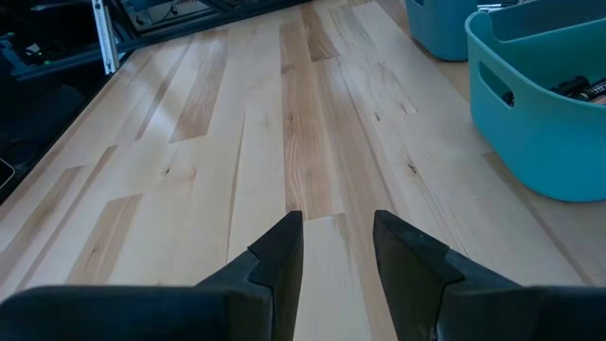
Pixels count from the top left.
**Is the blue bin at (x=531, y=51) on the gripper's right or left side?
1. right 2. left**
1

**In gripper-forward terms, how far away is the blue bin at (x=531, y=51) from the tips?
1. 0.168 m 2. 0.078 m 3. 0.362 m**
1

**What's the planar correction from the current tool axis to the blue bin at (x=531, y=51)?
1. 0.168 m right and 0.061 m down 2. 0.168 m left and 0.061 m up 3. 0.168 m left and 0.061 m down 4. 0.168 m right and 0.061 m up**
4

